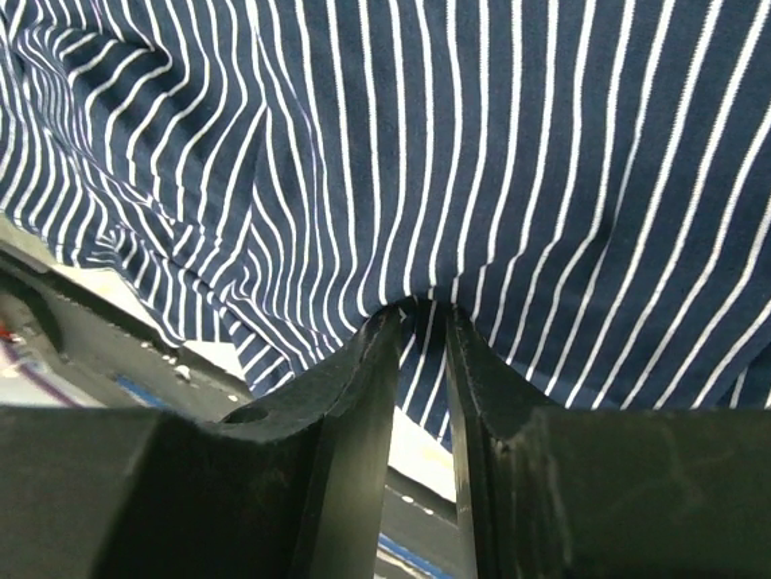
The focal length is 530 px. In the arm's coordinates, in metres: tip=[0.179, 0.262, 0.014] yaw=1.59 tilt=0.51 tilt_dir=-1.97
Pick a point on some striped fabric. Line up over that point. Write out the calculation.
Striped fabric: pixel (584, 140)
Spot straight below the gripper: (422, 318)
Error right in the image ≈ 0.035 m
Error up in the image ≈ 0.061 m
Image right, in the arm's axes = (cos(yaw), sin(yaw)) = (cos(1.59), sin(1.59)) = (-0.019, 1.000)
Image up, in the arm's axes = (-sin(yaw), cos(yaw)) = (-1.000, -0.019)
Move = error right * image right + error up * image up = 0.035 * (-0.019, 1.000) + 0.061 * (-1.000, -0.019) = (-0.062, 0.034) m
Target = tip + move = (0.179, 0.262) + (-0.062, 0.034) = (0.117, 0.296) m
Distance to move = sqrt((-0.062)^2 + 0.034^2) = 0.071 m
Already lined up (within 0.02 m)? 0.071 >= 0.02, so no
